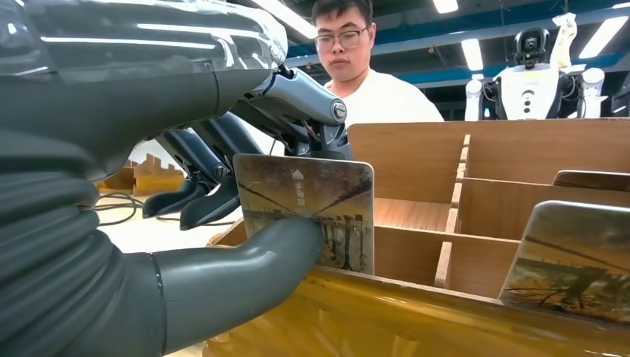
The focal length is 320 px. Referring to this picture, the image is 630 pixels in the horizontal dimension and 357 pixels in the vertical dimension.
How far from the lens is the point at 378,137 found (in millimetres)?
265

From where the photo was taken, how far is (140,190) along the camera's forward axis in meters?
0.868
